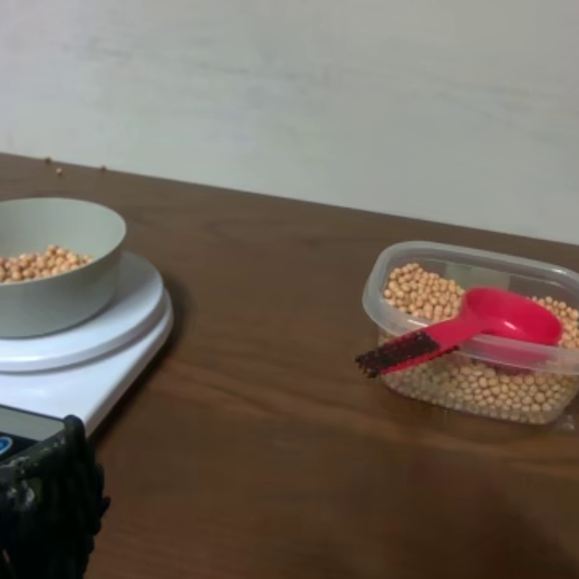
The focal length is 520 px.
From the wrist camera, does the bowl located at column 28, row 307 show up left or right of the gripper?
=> The bowl located at column 28, row 307 is positioned to the gripper's left.
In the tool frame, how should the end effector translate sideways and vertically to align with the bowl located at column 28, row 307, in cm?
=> To line the gripper up with the bowl located at column 28, row 307 in its own frame, it should move 18 cm left and 6 cm down.
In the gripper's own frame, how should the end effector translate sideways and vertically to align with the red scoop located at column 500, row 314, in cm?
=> The in-plane displacement from the gripper axis to the red scoop located at column 500, row 314 amounts to 10 cm right and 9 cm down.
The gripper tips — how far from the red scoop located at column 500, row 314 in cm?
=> Measured at the fingertips, my distance to the red scoop located at column 500, row 314 is 27 cm.
